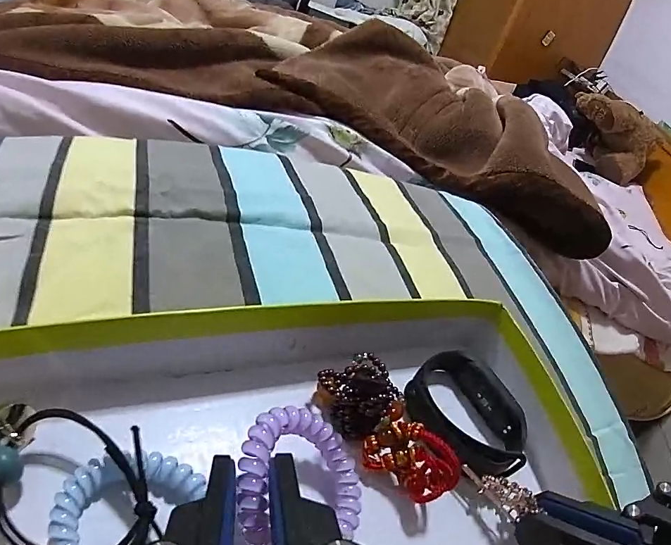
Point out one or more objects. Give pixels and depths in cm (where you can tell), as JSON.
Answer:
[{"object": "brown blanket", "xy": [186, 55], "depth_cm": 55.6}, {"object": "black wristband", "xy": [468, 407], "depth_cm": 20.4}, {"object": "red knot charm", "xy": [412, 463], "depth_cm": 14.6}, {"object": "pink beaded hair clip", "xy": [503, 491], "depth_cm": 15.8}, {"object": "pale blue spiral tie", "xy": [116, 491]}, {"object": "purple spiral hair tie", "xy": [306, 435]}]

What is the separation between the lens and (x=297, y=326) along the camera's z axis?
6.50 inches

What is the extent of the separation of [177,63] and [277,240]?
46.3 cm

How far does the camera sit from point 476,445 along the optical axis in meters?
0.17

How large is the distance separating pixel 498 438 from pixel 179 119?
392 mm

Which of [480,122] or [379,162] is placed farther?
[480,122]

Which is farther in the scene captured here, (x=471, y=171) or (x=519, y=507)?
(x=471, y=171)

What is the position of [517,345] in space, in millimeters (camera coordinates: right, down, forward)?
(98, 34, 215)

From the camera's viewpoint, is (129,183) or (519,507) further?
(129,183)

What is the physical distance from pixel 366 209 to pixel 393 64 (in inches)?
18.25

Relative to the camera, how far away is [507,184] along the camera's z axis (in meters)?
0.49

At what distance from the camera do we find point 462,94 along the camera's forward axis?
2.068ft

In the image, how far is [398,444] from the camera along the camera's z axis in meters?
0.15

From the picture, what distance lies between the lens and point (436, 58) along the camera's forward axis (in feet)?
3.40

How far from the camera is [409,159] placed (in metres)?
0.52

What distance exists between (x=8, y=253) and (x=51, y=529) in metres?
0.13

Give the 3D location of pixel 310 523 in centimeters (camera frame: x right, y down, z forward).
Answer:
(-0.4, 5.3, 8.1)

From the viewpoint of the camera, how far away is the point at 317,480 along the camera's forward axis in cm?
14.3
